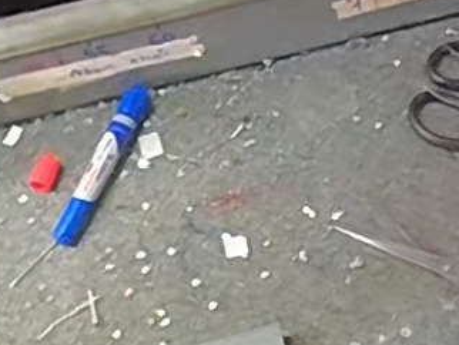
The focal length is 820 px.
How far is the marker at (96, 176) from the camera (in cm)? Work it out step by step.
Edges: (145, 85), (63, 246)
Real span parallel to the image plane ≈ 14.0 cm
Span in pixels = sqrt((145 - 63)^2 + (246 - 85)^2) = 181 px
Distance = focal length * real span / span in pixels = 820 * 14.0 / 181 = 63.4 cm
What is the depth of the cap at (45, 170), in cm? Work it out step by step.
Edges: (53, 154), (38, 193)
Real span parallel to the image plane ≈ 3.2 cm
Span in pixels = sqrt((53 - 38)^2 + (193 - 154)^2) = 42 px
Distance = focal length * real span / span in pixels = 820 * 3.2 / 42 = 62.5 cm
